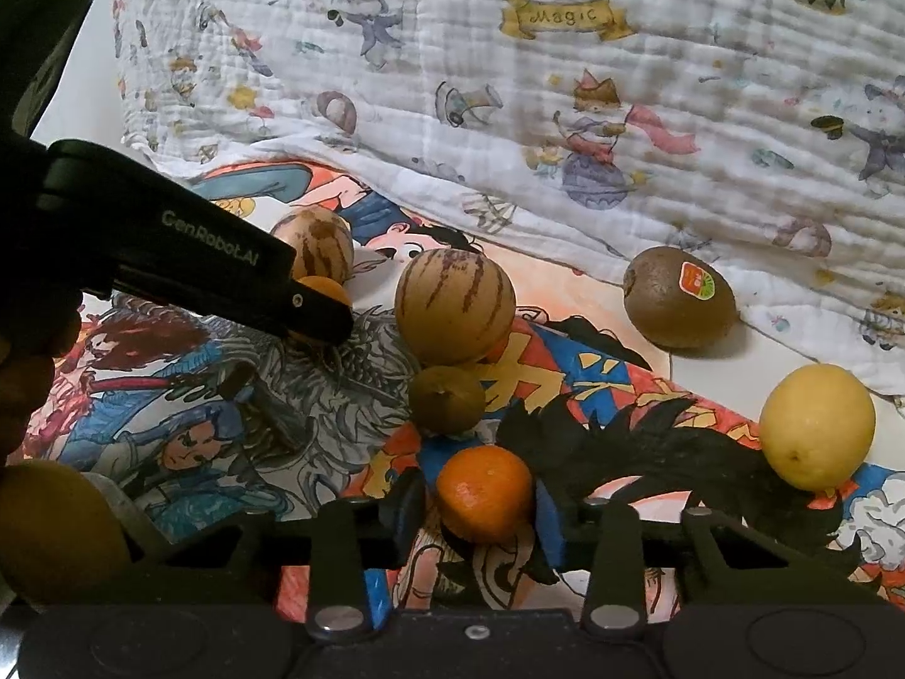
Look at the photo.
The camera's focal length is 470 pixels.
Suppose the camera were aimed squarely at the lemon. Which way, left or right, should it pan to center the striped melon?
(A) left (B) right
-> A
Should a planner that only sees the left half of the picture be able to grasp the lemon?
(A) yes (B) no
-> B
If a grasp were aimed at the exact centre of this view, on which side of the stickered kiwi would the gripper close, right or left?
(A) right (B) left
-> B
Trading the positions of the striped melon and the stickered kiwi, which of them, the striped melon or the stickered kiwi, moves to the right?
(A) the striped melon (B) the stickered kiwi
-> A
